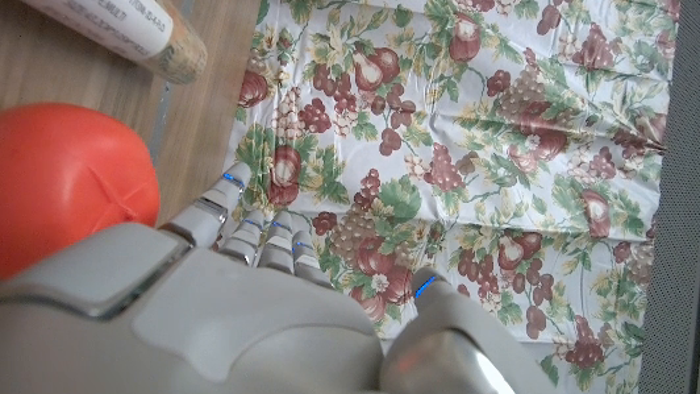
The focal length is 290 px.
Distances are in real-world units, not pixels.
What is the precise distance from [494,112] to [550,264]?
0.30 metres

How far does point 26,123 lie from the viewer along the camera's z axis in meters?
0.09

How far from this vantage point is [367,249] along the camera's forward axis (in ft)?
1.77

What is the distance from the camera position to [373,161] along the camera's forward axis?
52.9 cm

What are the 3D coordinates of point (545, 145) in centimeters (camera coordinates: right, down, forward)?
(40.1, -9.8, 63.4)

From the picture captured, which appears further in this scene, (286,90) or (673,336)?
(673,336)

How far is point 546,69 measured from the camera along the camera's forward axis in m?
0.61

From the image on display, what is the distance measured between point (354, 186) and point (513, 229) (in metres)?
0.31

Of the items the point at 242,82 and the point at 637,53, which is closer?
the point at 242,82

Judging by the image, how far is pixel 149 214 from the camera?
0.406 feet

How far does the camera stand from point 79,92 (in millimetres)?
141

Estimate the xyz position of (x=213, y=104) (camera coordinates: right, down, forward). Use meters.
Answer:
(-0.172, -0.107, 0.356)

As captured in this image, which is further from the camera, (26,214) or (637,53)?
(637,53)

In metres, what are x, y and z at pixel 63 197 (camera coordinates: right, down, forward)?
(-0.091, 0.000, 0.087)

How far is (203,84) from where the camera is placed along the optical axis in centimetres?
30.7

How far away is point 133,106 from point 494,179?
578 millimetres

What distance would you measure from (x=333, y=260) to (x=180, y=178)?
11.86 inches

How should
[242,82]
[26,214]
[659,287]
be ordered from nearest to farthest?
[26,214]
[242,82]
[659,287]

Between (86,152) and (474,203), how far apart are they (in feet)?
1.86

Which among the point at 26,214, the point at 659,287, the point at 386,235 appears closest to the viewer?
the point at 26,214

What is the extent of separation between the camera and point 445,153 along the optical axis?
58.1 cm

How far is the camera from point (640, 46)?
0.66 metres

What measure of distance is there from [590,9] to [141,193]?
84.9 cm
